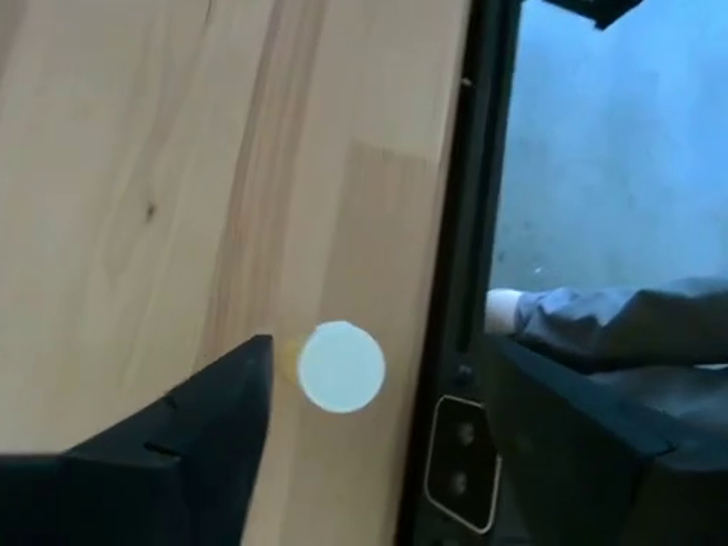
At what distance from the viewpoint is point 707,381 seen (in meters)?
0.72

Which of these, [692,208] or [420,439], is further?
[692,208]

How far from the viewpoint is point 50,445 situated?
17.3cm

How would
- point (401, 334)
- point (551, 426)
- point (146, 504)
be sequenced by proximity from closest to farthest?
point (146, 504) → point (551, 426) → point (401, 334)

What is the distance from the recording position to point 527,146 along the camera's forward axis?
123.8 centimetres

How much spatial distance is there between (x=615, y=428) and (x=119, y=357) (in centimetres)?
17.6

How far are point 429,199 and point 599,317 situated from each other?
0.76 meters

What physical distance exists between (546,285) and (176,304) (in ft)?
3.70

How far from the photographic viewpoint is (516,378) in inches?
3.36

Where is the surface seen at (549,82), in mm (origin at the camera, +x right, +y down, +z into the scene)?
(474, -489, 1298)

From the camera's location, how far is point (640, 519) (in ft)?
0.19

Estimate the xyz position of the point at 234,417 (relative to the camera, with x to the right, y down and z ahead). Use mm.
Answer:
(-21, 23, 77)

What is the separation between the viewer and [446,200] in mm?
247

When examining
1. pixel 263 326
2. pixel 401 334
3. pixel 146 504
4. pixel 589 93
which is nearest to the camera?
pixel 146 504

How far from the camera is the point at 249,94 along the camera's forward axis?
0.22 m

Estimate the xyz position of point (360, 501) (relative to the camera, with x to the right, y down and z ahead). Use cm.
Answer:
(-0.2, 9.9, 21.1)

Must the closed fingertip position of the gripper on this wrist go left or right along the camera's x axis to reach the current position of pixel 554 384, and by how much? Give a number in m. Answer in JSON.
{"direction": "right", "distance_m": 0.028}

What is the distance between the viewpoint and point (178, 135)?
204 mm

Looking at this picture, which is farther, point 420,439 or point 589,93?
point 589,93

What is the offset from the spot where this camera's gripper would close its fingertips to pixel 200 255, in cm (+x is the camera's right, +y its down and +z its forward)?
(-7.0, -2.7, 9.1)

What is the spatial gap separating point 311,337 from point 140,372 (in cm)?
8.2

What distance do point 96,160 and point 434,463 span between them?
18.5 centimetres

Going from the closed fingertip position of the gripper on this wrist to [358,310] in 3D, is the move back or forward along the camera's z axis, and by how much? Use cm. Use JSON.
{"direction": "forward", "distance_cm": 11.2}

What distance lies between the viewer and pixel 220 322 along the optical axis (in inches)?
7.88

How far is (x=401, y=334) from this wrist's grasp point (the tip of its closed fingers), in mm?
118

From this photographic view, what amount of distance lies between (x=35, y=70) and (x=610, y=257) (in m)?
1.32
